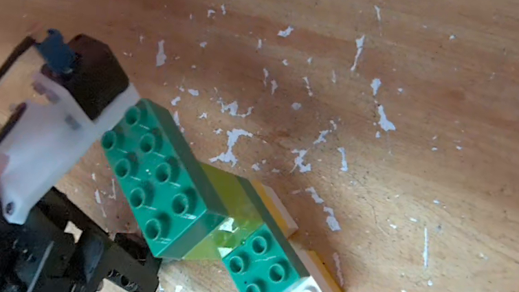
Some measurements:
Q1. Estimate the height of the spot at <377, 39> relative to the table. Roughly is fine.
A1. Its height is 0 inches.

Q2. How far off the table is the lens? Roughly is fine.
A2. It's 11 inches up.

